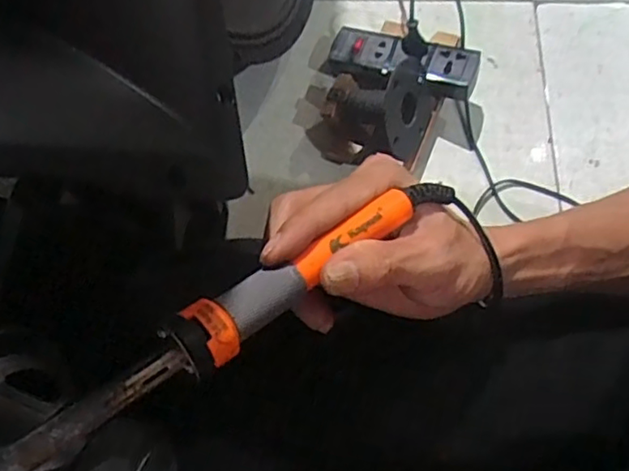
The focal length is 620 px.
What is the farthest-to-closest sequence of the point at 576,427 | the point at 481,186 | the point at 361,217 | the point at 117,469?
the point at 481,186
the point at 576,427
the point at 361,217
the point at 117,469

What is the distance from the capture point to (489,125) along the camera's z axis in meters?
0.765

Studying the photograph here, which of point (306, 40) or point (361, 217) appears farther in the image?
point (306, 40)

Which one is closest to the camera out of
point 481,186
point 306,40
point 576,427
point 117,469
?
point 117,469

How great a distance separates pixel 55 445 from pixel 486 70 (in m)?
0.721

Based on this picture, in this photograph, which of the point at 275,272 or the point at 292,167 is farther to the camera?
the point at 292,167

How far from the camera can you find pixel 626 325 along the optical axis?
399mm

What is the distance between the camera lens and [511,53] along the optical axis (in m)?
0.801

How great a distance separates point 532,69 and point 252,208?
15.71 inches

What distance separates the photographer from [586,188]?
29.65 inches

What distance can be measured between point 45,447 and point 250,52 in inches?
20.54

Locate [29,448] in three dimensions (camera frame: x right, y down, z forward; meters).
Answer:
(-0.093, 0.070, 0.199)

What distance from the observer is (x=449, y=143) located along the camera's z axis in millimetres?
757

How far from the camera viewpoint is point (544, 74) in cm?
80.2

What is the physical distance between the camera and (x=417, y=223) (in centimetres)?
29.0

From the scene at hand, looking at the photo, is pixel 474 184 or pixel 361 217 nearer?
pixel 361 217

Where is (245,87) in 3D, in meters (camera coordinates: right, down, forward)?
(-0.084, -0.178, 0.764)

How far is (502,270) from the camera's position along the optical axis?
330mm

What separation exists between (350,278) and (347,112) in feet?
1.645

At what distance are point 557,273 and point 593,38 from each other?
1.920ft

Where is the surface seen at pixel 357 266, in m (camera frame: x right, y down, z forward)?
(0.017, 0.013, 0.251)

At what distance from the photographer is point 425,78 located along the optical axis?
2.354ft
